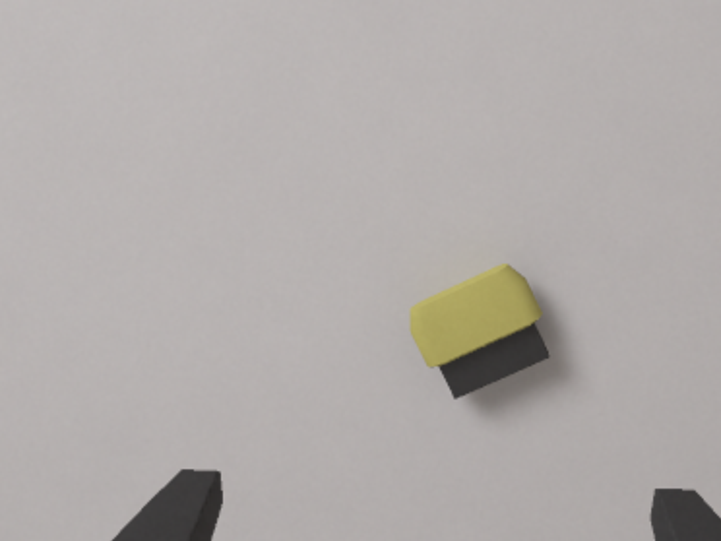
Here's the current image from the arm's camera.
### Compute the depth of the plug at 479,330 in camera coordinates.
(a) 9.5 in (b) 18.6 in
a

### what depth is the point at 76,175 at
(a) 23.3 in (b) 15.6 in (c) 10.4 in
c

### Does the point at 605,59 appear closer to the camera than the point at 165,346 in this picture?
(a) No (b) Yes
b

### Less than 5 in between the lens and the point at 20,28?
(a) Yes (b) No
b

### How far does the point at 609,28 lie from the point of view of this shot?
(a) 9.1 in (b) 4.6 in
a

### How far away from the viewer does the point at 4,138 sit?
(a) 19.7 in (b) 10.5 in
b

